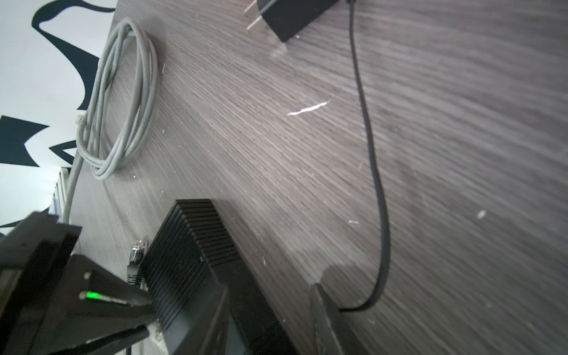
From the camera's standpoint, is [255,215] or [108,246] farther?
[108,246]

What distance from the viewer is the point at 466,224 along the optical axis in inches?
2.80

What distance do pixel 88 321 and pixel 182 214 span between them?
2.97 inches

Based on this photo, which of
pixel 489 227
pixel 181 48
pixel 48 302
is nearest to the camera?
pixel 489 227

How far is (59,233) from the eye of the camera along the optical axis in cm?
12.6

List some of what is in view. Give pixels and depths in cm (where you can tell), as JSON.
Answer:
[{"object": "grey coiled cable", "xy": [119, 101]}, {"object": "plug", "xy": [138, 247], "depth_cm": 19.6}]

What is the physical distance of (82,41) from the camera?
385 millimetres

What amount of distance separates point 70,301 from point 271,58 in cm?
18.0

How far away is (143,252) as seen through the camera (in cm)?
19.9

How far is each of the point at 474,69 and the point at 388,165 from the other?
43 millimetres

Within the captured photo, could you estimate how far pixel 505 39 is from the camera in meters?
0.070

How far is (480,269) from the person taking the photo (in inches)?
2.69

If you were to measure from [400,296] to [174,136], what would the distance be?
0.200 m

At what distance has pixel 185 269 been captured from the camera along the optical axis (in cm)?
11.8

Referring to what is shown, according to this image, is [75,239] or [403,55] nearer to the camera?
[403,55]

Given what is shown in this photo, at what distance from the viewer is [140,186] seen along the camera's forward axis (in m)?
0.224

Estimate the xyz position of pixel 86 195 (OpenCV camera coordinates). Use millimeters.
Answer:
(-315, 26, 337)

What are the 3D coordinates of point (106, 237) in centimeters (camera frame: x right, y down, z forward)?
(-22.1, 7.4, 26.7)
